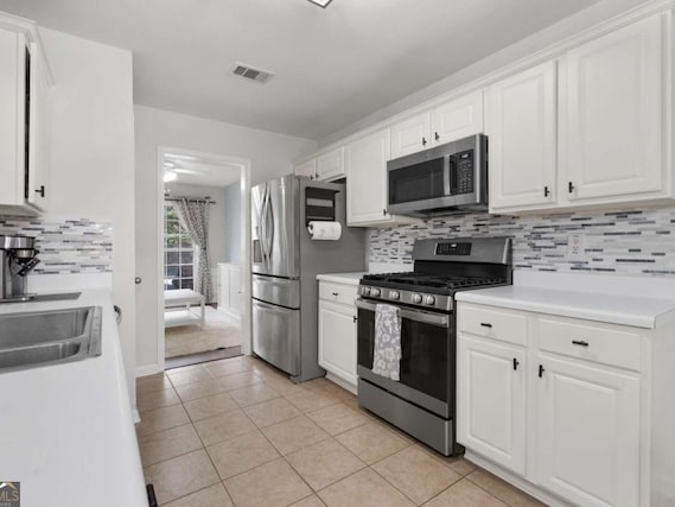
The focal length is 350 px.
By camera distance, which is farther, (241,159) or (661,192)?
(241,159)

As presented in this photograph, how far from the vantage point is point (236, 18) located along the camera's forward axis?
210 centimetres

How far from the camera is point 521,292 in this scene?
198 cm

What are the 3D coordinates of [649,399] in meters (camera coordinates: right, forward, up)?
(1.15, 1.34, -0.54)

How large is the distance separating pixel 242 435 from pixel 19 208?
5.90ft

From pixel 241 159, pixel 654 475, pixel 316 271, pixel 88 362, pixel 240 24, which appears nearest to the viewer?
pixel 88 362

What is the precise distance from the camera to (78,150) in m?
2.21

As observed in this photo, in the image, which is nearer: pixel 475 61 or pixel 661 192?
pixel 661 192

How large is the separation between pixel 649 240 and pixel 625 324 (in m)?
0.70

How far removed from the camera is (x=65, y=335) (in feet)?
4.68

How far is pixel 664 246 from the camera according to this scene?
1756mm

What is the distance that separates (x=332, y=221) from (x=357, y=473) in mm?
2068

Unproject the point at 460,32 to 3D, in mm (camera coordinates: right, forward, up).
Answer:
(788, 2286, 1418)

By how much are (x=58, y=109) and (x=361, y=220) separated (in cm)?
230

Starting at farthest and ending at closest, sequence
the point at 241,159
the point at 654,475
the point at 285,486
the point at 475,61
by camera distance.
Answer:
the point at 241,159, the point at 475,61, the point at 285,486, the point at 654,475

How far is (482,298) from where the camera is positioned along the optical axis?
184 centimetres

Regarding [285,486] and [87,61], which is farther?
[87,61]

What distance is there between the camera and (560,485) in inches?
61.5

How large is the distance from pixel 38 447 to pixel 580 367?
1775 millimetres

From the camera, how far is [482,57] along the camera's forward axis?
2.60 meters

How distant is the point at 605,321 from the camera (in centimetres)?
142

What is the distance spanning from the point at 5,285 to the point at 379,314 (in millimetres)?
2091

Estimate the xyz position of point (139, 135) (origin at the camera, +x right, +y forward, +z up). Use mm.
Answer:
(-1894, 3267, 1120)
